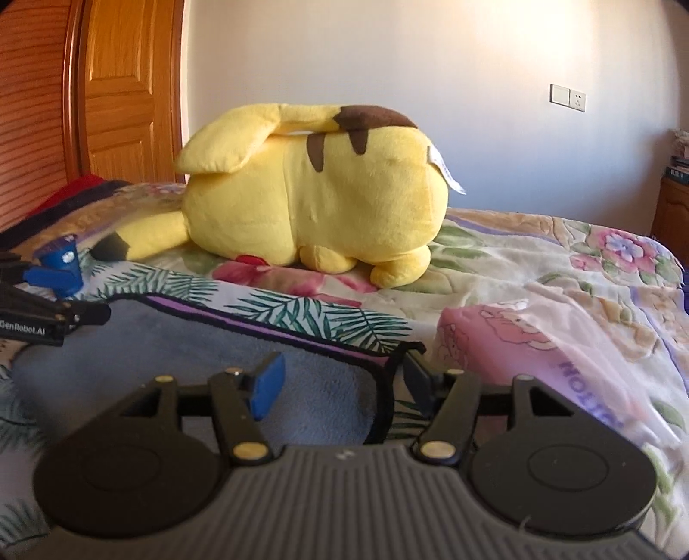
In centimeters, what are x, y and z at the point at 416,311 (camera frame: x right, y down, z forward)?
(7.4, 3.0, 33.3)

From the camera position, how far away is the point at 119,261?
37.4 cm

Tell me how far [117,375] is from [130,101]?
61.75 inches

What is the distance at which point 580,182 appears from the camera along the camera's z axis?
1.058m

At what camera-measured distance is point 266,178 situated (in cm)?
38.3

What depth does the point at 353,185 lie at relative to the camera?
0.358 metres

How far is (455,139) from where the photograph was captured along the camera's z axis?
1.183 m

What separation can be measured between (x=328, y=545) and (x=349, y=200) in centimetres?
35.6

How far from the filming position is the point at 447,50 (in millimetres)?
1007

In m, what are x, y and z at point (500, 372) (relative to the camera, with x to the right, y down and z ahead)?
(0.083, 0.048, 0.154)

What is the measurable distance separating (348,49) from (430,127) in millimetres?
506

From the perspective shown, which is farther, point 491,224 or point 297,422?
point 491,224

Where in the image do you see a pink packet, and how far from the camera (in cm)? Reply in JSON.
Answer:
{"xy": [538, 358], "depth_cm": 15.2}

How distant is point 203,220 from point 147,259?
0.109 meters

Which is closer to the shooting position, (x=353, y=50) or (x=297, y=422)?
(x=297, y=422)

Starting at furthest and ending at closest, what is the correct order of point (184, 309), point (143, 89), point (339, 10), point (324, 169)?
1. point (143, 89)
2. point (339, 10)
3. point (324, 169)
4. point (184, 309)

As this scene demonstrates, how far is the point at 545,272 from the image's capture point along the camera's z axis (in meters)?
0.428

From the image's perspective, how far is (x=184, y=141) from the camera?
153.2 cm
